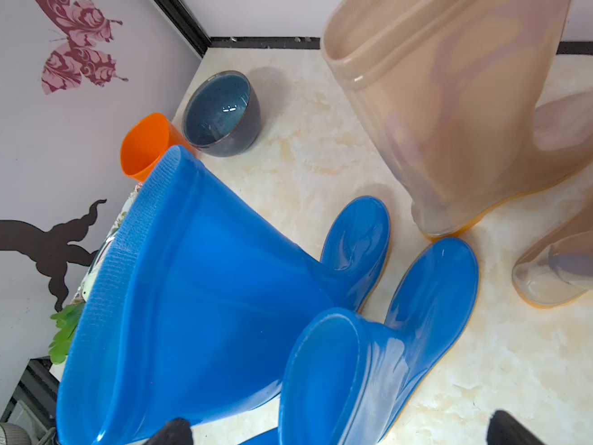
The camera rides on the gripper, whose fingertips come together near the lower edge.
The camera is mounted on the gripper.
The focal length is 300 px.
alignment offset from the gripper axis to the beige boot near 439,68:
right 5.9 centimetres, up 10.3 centimetres
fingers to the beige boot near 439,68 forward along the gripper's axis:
15.1 centimetres
